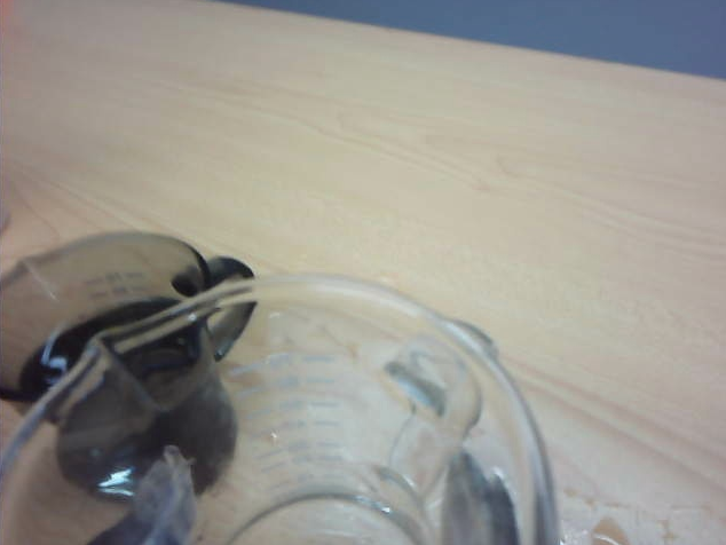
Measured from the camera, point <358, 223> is 26.1 cm away.
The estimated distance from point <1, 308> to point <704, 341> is 23.3 cm.
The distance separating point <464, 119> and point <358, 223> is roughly 13.7 cm.
